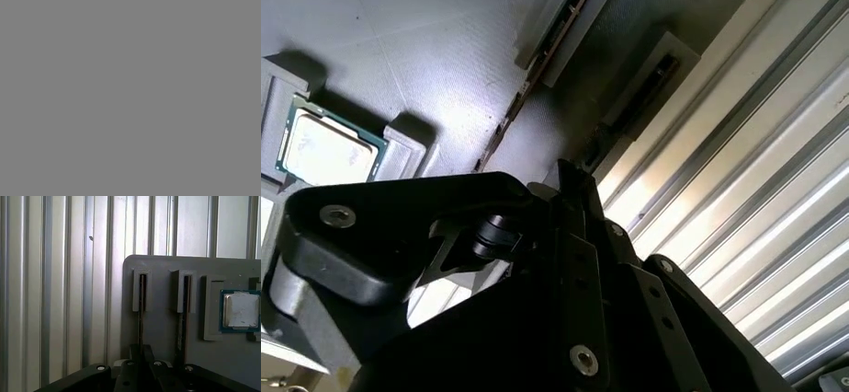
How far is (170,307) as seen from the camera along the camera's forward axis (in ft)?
0.552

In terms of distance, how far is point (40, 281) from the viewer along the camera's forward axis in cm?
17.1

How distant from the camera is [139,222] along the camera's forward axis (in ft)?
0.568

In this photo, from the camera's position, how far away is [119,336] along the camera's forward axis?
17.5 centimetres

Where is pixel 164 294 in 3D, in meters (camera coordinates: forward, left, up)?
(0.168, -0.031, 0.000)

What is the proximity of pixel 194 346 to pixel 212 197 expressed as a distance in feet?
0.469

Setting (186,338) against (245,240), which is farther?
(245,240)

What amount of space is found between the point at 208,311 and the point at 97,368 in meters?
0.108

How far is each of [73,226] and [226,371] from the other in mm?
200

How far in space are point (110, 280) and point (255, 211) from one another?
156mm

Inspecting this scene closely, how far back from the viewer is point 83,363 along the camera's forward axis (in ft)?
0.576

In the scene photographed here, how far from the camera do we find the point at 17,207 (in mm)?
168

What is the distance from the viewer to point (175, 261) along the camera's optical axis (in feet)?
0.551

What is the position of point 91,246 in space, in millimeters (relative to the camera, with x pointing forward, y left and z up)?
(172, 37, 45)

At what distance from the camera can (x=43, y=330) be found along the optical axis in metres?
0.173

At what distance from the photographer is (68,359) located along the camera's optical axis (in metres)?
0.175

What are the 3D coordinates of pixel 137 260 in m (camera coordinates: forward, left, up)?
(0.167, -0.006, 0.030)

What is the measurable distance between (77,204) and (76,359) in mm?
148

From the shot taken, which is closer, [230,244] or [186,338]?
[186,338]

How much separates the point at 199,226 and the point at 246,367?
143 mm
